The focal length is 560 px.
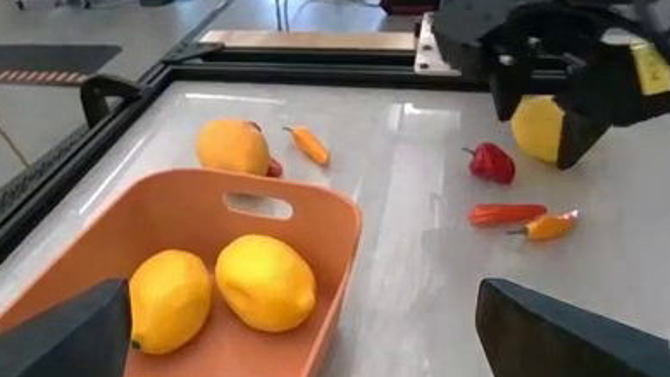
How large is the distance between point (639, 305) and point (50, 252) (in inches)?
15.83

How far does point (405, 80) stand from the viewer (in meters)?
0.616

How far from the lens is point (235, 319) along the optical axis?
13.43 inches

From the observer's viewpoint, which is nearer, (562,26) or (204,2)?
(562,26)

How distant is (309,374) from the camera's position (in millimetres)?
255

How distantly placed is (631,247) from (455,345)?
0.153 metres

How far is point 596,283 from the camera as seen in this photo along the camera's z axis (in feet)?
1.219

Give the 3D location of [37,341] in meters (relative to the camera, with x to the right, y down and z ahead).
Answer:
(-0.041, 0.021, 0.071)

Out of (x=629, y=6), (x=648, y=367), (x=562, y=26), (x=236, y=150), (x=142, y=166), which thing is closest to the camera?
(x=648, y=367)

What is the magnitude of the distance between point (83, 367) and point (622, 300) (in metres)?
0.353

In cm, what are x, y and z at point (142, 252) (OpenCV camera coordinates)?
(-12.3, 4.0, 34.1)

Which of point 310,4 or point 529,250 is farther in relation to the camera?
point 310,4

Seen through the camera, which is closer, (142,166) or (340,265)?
(340,265)

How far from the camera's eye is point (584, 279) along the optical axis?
37.4 centimetres

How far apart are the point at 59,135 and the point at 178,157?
2.157 meters

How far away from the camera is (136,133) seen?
55.5 cm

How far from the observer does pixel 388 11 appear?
11.131ft

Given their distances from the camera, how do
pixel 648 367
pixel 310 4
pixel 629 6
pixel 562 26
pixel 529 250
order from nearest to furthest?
1. pixel 648 367
2. pixel 629 6
3. pixel 562 26
4. pixel 529 250
5. pixel 310 4

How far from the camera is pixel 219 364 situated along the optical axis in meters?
0.314

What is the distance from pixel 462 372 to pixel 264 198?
0.153 metres

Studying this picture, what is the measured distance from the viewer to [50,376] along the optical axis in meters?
0.068

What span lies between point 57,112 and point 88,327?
2832 mm

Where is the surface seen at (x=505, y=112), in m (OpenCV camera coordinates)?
(0.135, -0.061, 0.476)
